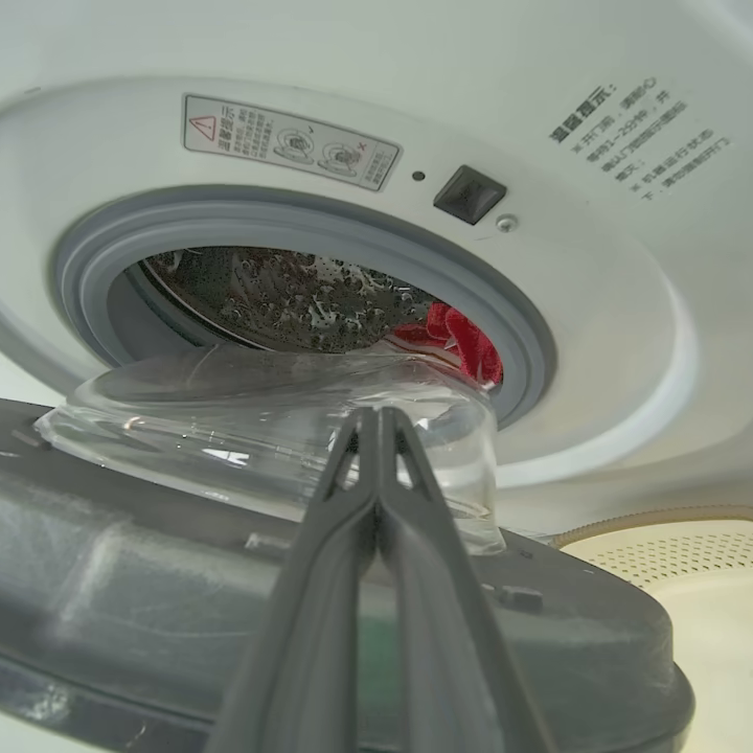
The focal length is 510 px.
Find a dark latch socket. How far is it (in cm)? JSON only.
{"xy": [469, 192], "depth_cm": 18.9}
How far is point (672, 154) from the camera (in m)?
0.14
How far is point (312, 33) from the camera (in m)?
0.15
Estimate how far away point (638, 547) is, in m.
0.41
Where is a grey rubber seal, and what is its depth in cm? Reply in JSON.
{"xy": [108, 252], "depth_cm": 26.1}
